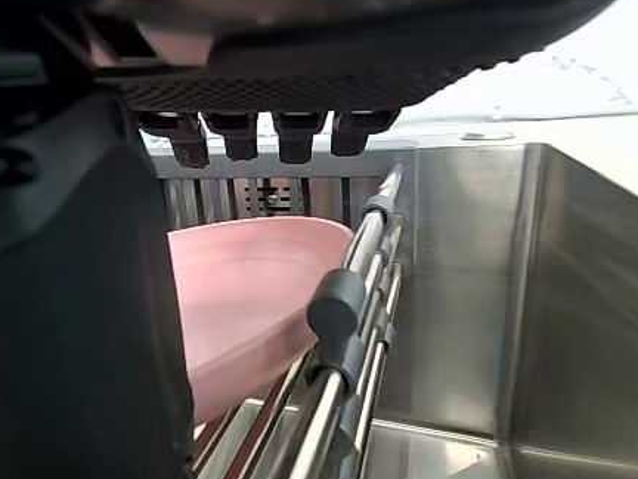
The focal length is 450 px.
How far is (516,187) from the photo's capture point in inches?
10.25

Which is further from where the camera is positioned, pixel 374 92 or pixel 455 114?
pixel 455 114

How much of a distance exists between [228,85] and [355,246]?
0.11 metres

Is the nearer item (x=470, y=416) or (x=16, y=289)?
(x=16, y=289)

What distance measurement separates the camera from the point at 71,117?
46 millimetres

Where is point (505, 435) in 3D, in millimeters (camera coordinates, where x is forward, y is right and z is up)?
(311, 122, -129)

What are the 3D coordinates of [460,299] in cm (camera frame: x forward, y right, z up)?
(29.0, 8.8, -3.8)

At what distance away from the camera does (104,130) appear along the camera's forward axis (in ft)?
0.17

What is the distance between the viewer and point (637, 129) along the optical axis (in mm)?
331

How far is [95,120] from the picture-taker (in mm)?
50

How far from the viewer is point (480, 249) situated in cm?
27.6

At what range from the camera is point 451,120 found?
39.2 centimetres

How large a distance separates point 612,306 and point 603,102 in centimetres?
24.6

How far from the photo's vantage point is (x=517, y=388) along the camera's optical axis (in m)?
0.30

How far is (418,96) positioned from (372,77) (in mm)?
13

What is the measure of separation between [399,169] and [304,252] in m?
0.07

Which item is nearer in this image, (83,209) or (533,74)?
(83,209)

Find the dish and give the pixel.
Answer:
(247,306)
